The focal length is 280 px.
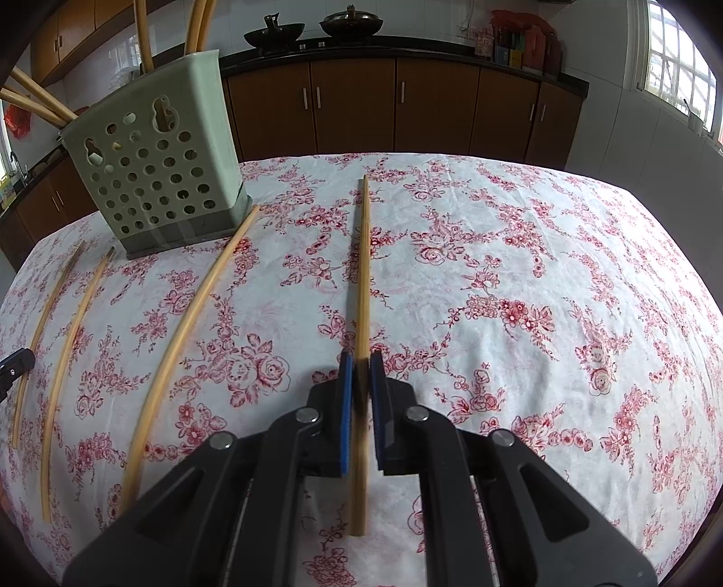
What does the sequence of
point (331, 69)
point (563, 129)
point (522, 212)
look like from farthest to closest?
1. point (563, 129)
2. point (331, 69)
3. point (522, 212)

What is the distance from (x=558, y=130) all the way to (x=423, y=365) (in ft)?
5.908

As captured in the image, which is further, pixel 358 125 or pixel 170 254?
pixel 358 125

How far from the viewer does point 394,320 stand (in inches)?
5.82

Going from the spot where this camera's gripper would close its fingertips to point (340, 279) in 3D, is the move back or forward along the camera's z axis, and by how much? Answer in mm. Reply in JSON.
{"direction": "forward", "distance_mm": 38}

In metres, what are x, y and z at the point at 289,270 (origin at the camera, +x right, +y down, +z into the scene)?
(-0.045, -0.016, 0.173)

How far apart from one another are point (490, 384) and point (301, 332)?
0.101 metres

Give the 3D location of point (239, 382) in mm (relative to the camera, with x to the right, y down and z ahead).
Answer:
(-60, 44, 124)

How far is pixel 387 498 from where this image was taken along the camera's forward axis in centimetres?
9.0

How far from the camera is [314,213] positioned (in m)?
0.214

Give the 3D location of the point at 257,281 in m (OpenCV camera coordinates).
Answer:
(-0.065, -0.008, 0.167)

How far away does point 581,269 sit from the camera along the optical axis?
174mm

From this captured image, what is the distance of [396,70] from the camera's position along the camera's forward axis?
0.926 meters

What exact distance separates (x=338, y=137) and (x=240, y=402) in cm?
132.5

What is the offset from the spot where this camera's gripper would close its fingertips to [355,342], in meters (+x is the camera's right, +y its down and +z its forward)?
(-0.003, -0.013, 0.007)

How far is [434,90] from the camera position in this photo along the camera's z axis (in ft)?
3.296

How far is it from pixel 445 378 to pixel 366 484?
6.2 centimetres

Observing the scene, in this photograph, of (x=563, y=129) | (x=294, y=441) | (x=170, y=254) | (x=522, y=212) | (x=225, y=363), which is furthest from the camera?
(x=563, y=129)

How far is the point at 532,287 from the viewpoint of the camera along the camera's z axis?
163 millimetres

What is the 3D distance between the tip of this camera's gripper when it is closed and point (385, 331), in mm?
25

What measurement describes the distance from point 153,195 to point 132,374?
0.128 m

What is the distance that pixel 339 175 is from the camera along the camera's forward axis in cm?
25.6

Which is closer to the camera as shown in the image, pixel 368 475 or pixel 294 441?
pixel 294 441

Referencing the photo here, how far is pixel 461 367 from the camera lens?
0.422ft

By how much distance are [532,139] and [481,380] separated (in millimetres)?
1670

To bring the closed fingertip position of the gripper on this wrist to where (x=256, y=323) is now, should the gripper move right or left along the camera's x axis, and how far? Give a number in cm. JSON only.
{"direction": "left", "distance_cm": 5.9}

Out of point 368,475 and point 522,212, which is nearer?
point 368,475
